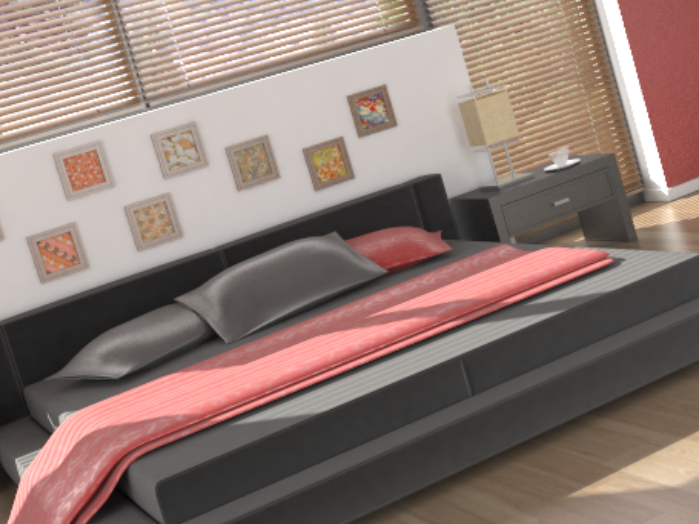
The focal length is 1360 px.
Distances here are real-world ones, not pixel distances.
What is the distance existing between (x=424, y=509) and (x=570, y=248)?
4.44 ft

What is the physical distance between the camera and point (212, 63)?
628 cm

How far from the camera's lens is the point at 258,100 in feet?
19.9

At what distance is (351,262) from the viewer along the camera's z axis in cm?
543

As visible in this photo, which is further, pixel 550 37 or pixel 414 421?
pixel 550 37

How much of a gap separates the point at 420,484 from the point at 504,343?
1.67ft

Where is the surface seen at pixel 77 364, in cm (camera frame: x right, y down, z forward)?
(-99, 37, 519)

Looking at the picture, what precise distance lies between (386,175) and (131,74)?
1.23 metres

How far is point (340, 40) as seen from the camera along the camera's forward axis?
6.52m

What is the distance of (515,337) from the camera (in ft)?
13.1

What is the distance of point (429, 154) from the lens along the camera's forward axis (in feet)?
21.0

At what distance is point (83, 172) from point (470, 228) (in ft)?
5.70

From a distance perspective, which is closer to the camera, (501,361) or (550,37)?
(501,361)

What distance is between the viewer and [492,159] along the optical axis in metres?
6.28

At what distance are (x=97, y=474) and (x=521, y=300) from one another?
1397 millimetres

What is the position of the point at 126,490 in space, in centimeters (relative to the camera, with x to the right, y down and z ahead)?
(-62, 64, 402)

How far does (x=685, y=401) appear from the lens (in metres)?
3.90

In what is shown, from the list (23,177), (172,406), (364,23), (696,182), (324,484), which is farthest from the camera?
(696,182)

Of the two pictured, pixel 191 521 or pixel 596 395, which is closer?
pixel 191 521

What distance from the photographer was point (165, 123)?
5.93 meters

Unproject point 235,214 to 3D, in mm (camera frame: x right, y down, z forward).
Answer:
(-493, -212, 6062)

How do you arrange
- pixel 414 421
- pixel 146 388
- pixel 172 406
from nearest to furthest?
pixel 414 421
pixel 172 406
pixel 146 388

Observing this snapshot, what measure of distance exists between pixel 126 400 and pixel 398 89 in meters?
2.34
